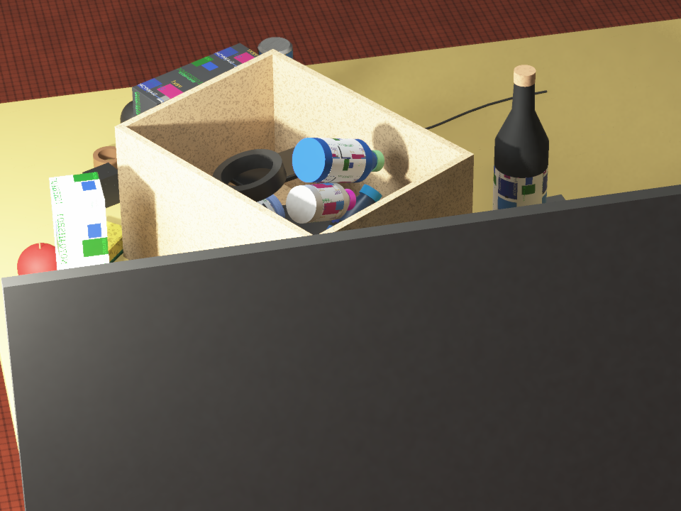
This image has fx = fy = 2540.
Q1. How far is the bottle near (521,149) from where the picture was taken in metres?
A1. 3.51 m

Q2. Camera-to-point (508,332) range in metres?
A2. 3.16 m

Q3. Is point (505,80) more distant from the camera than 8.5 m? Answer yes or no.
A3. No

